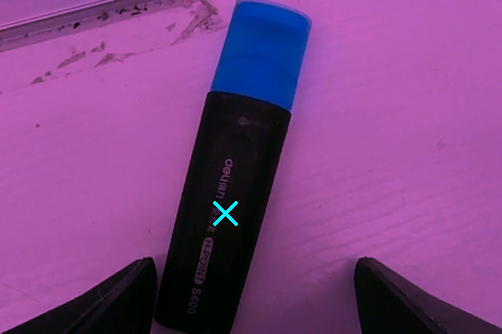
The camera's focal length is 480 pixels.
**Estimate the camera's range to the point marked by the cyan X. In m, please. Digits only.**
0.142

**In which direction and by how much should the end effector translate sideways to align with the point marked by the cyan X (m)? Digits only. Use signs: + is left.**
0.008

